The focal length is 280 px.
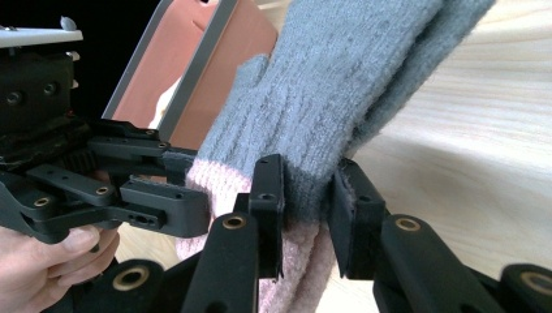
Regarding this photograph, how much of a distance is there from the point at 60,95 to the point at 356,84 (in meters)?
0.176

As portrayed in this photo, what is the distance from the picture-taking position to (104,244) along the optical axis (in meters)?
0.177

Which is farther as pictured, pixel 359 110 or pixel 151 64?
pixel 151 64

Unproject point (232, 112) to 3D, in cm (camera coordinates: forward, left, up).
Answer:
(13.5, 2.1, 2.1)

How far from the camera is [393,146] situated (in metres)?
0.211

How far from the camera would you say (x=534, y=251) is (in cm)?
14.5

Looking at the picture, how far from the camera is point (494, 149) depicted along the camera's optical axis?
0.170 metres

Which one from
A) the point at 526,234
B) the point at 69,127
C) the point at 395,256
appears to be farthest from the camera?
the point at 69,127

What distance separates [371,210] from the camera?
0.071m

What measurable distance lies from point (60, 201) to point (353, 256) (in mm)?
133

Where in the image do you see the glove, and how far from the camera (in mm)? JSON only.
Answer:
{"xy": [345, 72], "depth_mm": 95}

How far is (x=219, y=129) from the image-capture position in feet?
0.433

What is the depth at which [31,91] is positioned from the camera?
0.153 metres

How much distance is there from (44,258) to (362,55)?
6.96 inches

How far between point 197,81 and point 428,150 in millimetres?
214

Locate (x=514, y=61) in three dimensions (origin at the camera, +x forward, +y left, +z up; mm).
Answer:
(179, -152, 60)

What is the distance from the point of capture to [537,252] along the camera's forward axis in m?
0.144

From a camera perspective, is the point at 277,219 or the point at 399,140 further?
the point at 399,140
